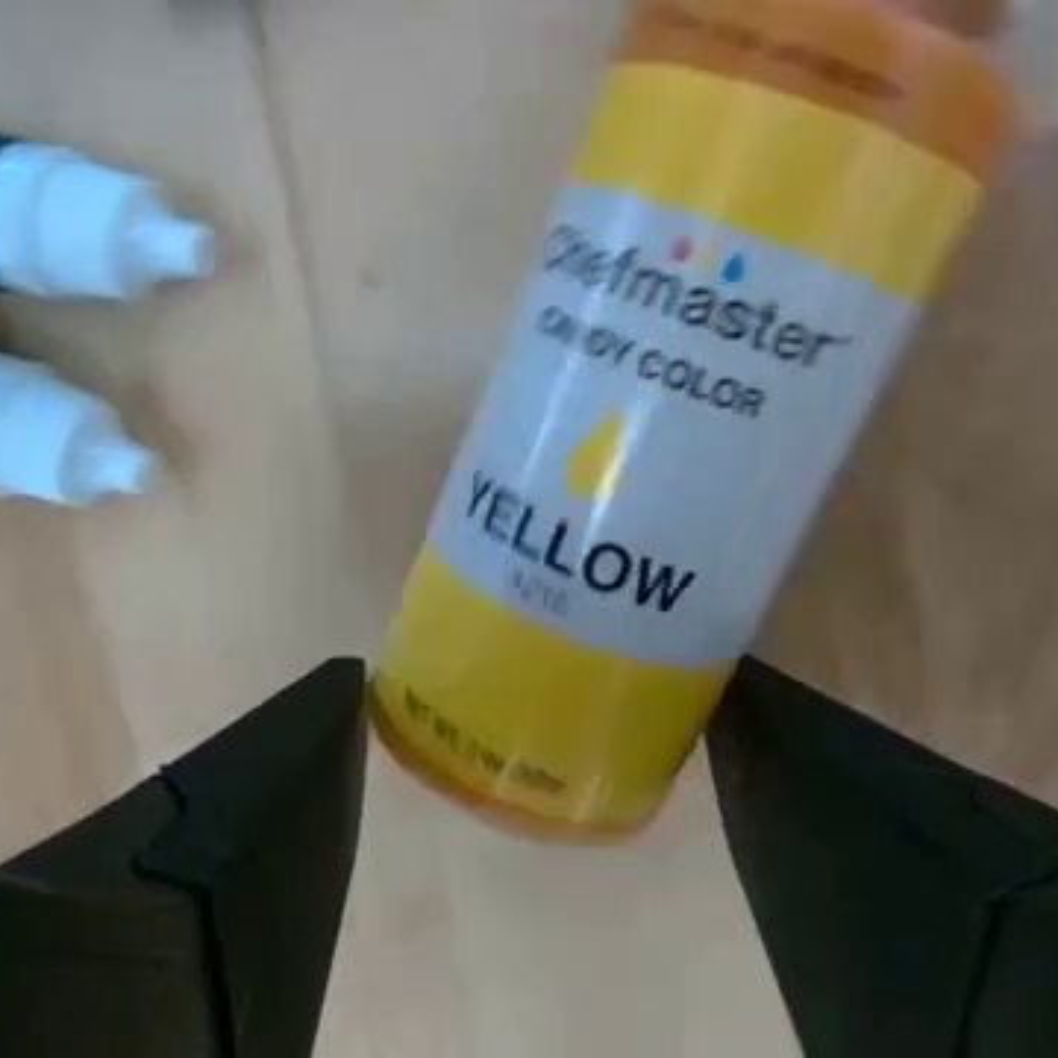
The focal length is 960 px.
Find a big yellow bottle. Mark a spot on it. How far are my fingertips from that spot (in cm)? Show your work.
Where the fingertips would meet: pixel (544, 704), depth ≈ 11.0 cm
Big yellow bottle: pixel (797, 133), depth ≈ 7.5 cm
Forward = object depth − fingertip depth = 7.5 − 11.0 = -3.5 cm
Right of the fingertips ≈ 1.7 cm
Down from the fingertips ≈ -5.1 cm
Distance = √(forward² + right² + down²) = √((-3.5)² + 1.7² + (-5.1)²) = 6.4 cm
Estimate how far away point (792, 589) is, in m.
0.113
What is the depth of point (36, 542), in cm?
13.9
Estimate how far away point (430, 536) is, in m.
0.097
